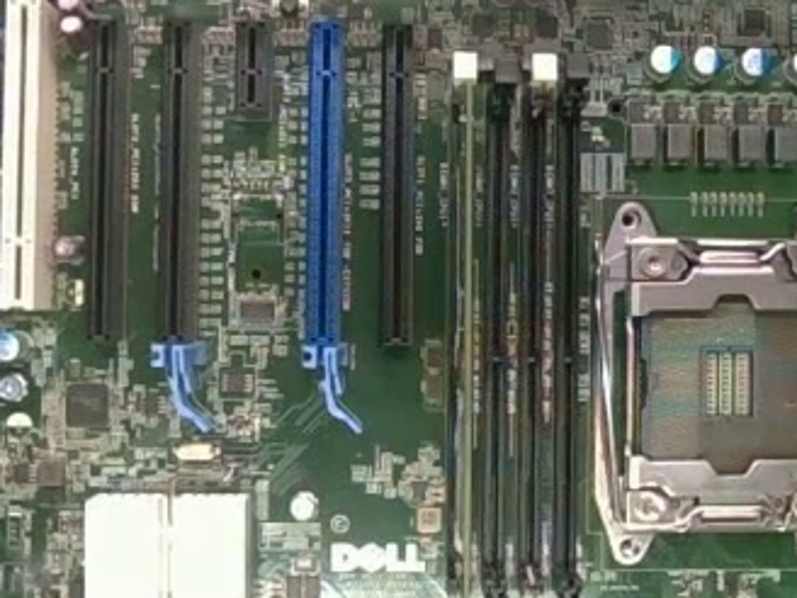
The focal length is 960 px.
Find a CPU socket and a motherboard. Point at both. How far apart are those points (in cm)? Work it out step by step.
CPU socket: at (732, 426), depth ≈ 27.6 cm
Motherboard: at (499, 249), depth ≈ 27.6 cm
Offset in the image plane ≈ 8.5 cm
Depth offset = 27.6 − 27.6 = 0.0 cm
Straight-line distance = √(offset in the image plane² + depth offset²) = √(8.5² + 0.0²) = 8.5 cm
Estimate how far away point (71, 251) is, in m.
0.262
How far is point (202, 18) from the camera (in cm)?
27.6
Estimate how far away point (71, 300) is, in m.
0.273
